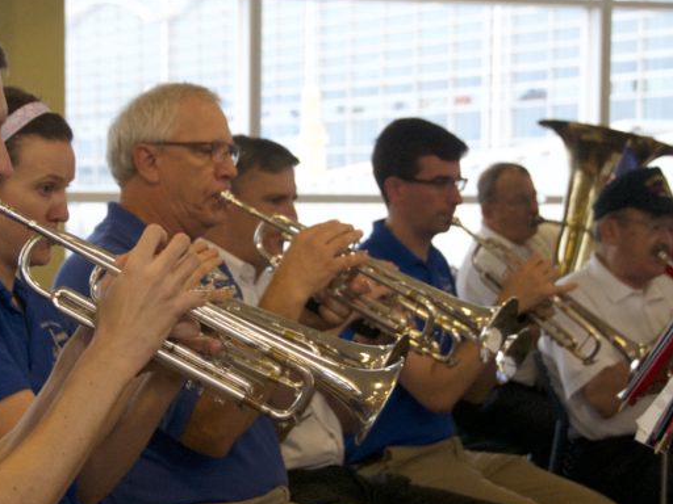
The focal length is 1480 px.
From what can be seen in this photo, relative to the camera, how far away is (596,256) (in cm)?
517

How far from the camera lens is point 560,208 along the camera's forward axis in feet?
35.3

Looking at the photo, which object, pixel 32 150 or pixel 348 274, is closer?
pixel 32 150

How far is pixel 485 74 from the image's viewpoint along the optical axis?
423 inches

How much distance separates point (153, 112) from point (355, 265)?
0.64 meters

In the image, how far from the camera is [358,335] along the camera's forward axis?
4135 millimetres

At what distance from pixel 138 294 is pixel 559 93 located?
9.05 meters

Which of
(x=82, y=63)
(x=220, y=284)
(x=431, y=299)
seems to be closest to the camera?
(x=220, y=284)

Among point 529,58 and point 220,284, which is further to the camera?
point 529,58

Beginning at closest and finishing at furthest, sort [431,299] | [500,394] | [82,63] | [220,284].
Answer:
[220,284], [431,299], [500,394], [82,63]

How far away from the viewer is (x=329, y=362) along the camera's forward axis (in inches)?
116

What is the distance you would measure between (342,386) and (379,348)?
44 centimetres

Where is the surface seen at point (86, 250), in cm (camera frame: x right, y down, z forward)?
(-44, 0, 259)

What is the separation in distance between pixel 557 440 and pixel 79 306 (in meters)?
2.54

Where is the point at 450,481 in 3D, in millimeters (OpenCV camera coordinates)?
(316, 640, 4138)

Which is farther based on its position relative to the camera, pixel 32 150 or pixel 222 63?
pixel 222 63

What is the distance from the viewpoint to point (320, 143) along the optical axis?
10.2 m

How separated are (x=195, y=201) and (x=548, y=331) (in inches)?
57.5

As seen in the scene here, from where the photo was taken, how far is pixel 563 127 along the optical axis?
20.3 ft

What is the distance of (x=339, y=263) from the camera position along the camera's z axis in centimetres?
344

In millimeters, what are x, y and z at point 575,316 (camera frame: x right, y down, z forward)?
(743, 204, 4677)

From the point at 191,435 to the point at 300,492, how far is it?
2.35 feet

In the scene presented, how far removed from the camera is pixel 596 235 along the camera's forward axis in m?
5.20
